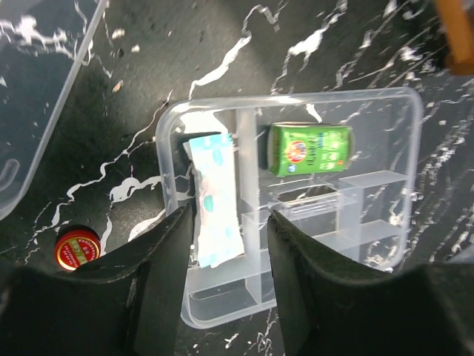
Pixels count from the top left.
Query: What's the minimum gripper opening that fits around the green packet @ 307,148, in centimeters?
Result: Approx. 3.5 cm.
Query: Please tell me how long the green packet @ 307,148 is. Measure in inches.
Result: Approx. 2.4 in.
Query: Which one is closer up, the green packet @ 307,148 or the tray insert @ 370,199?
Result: The green packet.
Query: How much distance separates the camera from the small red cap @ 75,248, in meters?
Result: Approx. 0.176 m.
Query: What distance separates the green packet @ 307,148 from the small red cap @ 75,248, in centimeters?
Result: Approx. 16.2 cm.
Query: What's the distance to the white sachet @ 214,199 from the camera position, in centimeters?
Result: Approx. 19.6 cm.
